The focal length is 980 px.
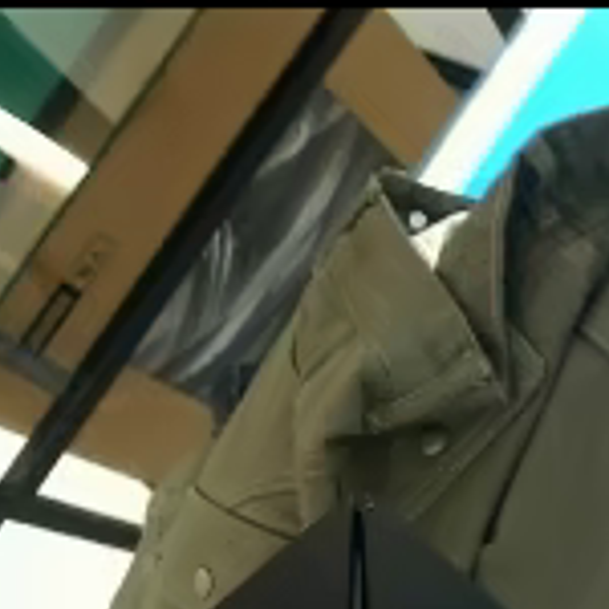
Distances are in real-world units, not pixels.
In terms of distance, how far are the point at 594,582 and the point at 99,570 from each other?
0.91m

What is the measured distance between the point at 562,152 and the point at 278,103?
71.6 cm

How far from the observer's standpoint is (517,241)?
45.0cm

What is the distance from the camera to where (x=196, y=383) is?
131.4 cm

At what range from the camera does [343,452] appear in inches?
16.48

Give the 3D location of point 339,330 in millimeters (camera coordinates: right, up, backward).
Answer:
(16, -12, -457)

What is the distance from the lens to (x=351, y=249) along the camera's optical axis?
1.579 feet

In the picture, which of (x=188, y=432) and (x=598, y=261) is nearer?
(x=598, y=261)

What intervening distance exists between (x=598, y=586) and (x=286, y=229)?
92.2 centimetres

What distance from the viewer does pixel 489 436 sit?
41.8 cm

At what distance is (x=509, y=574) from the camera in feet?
1.31

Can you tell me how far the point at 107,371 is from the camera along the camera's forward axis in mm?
1105

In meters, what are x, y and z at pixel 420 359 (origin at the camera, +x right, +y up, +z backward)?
(0.050, -0.024, -0.424)

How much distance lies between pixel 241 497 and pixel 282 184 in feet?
2.62

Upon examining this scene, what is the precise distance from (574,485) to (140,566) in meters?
0.28

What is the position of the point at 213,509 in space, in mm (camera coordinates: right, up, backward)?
(-46, -104, -491)

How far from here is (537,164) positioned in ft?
1.48

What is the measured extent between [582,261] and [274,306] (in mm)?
906

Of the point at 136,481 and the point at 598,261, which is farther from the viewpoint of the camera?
the point at 136,481

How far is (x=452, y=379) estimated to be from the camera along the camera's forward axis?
41.8 cm

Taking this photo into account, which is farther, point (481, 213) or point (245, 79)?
point (245, 79)
